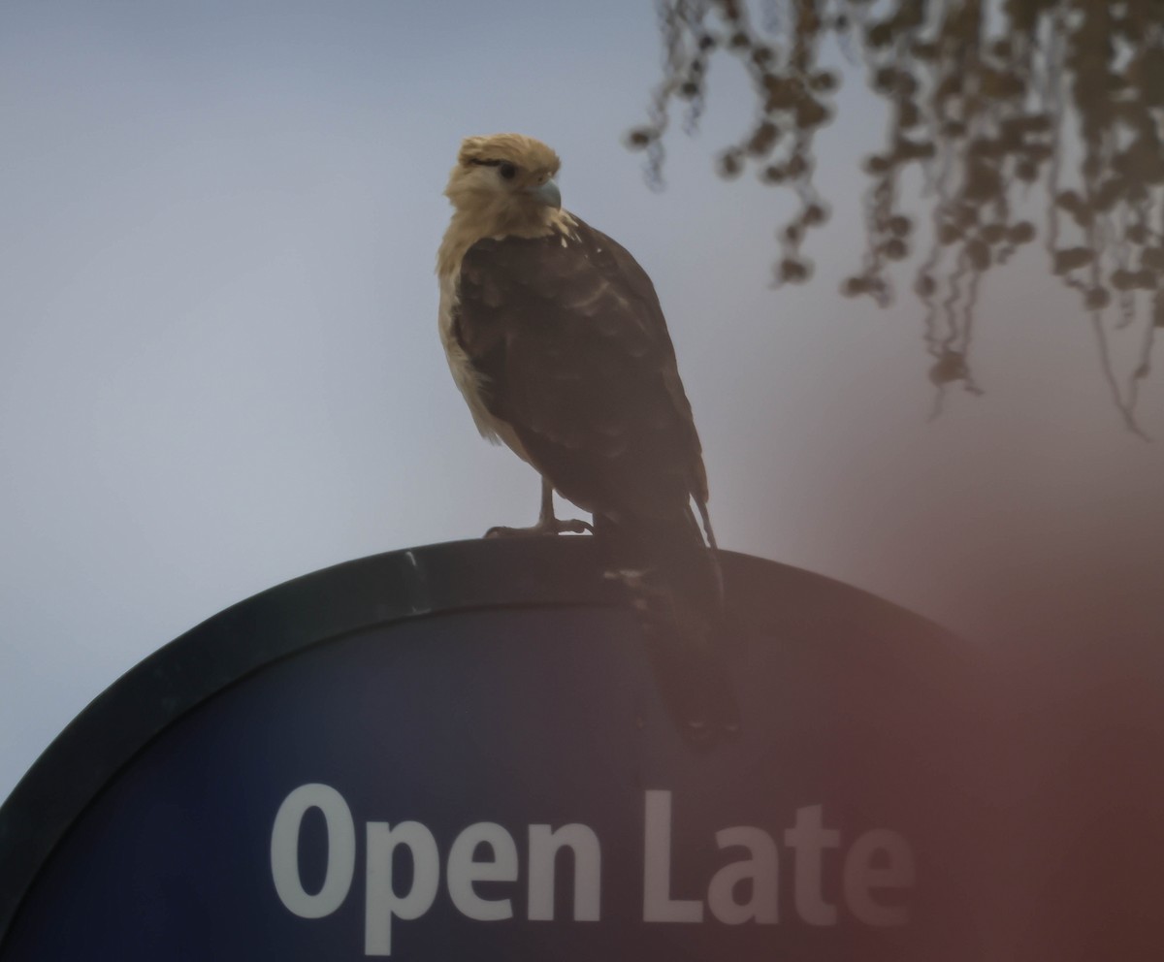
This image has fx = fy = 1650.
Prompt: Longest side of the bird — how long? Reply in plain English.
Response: Lengthwise, the bird comes in at around 39.0cm.

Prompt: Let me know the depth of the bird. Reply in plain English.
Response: Looking through the camera, the bird is about 100.3cm away.

